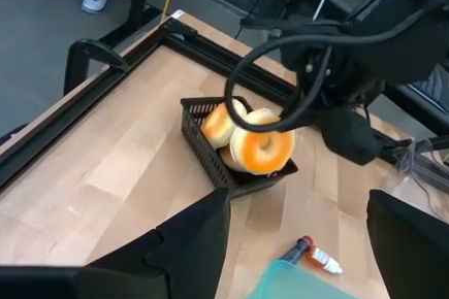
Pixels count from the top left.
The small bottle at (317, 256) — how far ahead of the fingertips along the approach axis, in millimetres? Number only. 261
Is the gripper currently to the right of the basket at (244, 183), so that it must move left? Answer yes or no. yes
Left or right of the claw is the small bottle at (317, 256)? right
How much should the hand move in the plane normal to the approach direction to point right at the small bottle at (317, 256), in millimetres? right 55 and down 228
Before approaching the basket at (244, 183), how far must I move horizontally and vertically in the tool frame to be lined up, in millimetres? left 40 and down 141
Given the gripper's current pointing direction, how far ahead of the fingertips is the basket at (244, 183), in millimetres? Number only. 297
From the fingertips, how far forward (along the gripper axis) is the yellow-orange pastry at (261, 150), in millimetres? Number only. 289
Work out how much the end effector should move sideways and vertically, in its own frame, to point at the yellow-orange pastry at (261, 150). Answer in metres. left 0.017 and down 0.091
